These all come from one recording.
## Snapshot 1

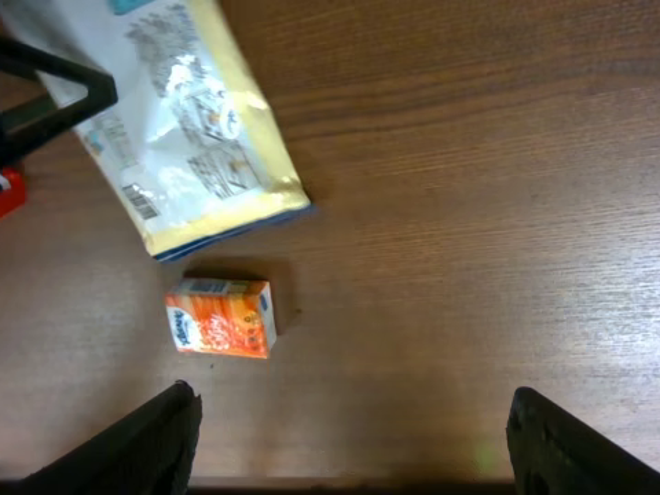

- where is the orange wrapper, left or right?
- left
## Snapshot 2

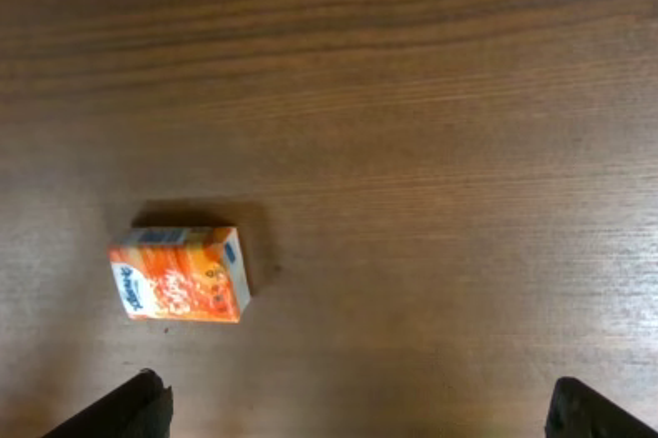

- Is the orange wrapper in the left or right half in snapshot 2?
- left
